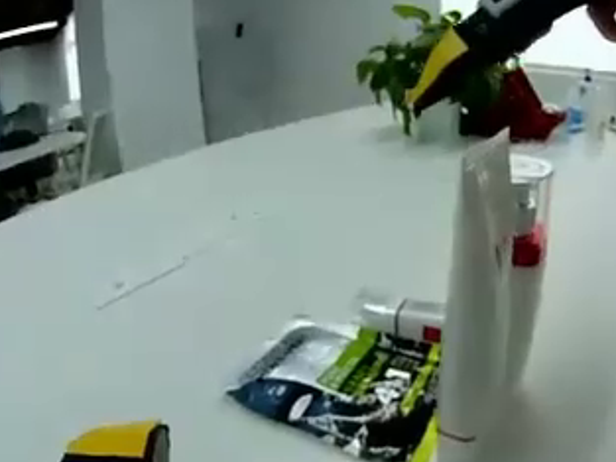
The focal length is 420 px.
From the camera, how far is the white squeeze tube at 475,288? Roughly is fine.

151 mm

How far is the red collar at 524,248 from where the picture was taken? Roughly is fine.

186 mm

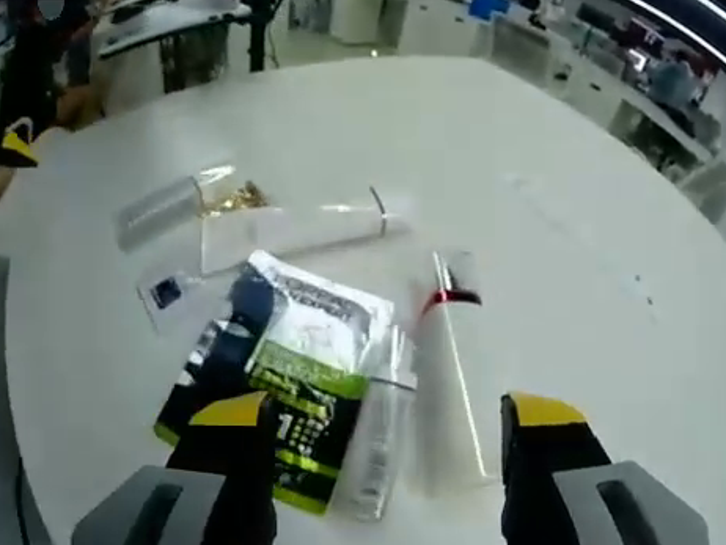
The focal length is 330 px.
From the camera, how far is the green packet at 277,368? Roughly is fine.

208 mm

How far is the spot at 250,234 from where the picture was taken? Roughly is fine.

259 mm

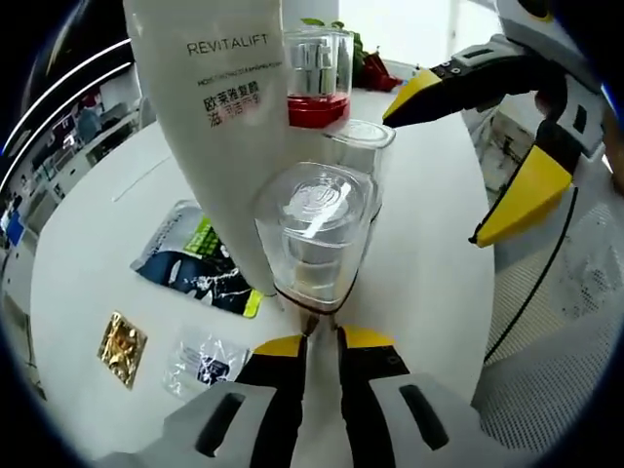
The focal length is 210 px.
From the camera, how far is the spot at 321,75? Roughly is fine.

74 mm

How far is the white round table at 429,253 from where the picture was taken? Roughly is fine.

184 mm

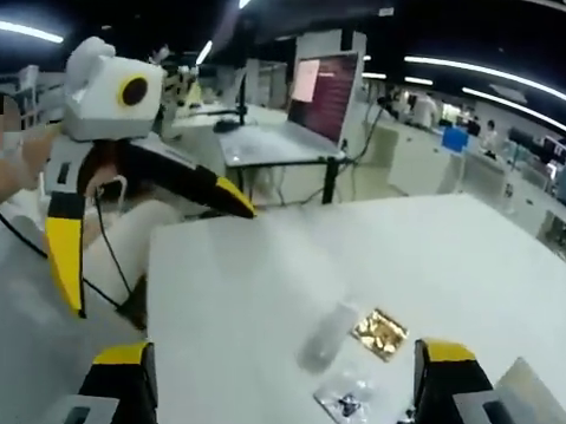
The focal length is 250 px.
From the camera, how far is the screen at 326,98? Roughly is fine.

567 mm

How far is the spot at 218,387 from where the picture was taken? Roughly is fine.

205 mm

